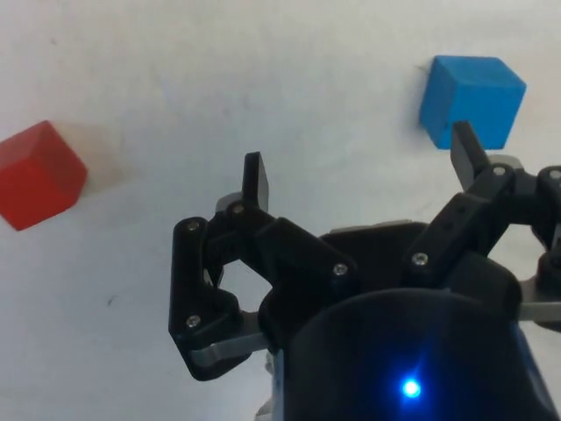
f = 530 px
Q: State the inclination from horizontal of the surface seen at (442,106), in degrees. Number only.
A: 89
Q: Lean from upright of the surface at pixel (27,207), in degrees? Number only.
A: 89
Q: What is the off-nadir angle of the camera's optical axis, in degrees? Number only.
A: 38
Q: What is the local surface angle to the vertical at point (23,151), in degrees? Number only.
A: 0
